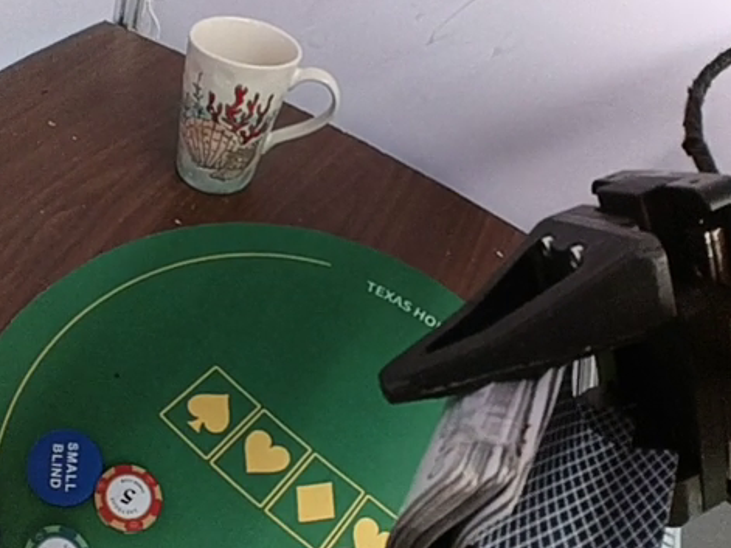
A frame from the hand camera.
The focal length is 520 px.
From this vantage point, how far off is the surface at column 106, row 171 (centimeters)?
43.0 cm

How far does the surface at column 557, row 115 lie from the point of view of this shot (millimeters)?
559 mm

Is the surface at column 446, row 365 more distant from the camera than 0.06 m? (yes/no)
Yes

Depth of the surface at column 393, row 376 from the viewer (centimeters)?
13.8 cm

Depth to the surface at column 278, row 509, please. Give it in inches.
11.7 in

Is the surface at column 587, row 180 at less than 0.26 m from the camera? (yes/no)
No

